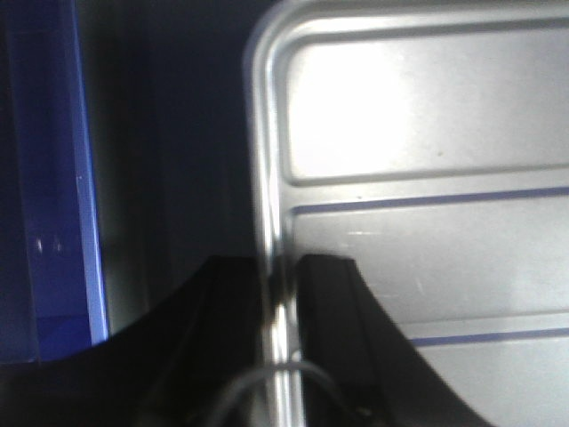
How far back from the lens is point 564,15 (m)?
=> 0.117
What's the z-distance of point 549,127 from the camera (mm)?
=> 124
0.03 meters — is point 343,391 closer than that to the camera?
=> No
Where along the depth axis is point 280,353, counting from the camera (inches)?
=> 5.0
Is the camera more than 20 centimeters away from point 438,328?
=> No
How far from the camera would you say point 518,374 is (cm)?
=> 13.9
